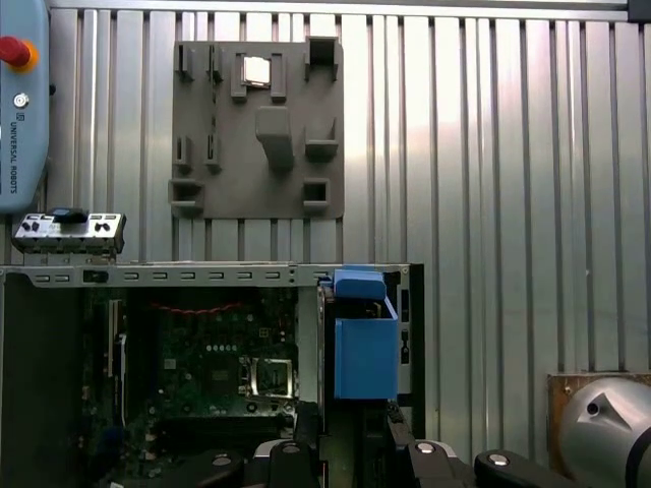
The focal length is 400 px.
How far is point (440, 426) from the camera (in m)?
0.49
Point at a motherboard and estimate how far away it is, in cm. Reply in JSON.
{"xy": [190, 368], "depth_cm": 46.1}
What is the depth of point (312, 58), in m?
0.48
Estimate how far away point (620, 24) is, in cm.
52.1
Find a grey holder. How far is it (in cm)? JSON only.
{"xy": [270, 170], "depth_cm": 48.6}
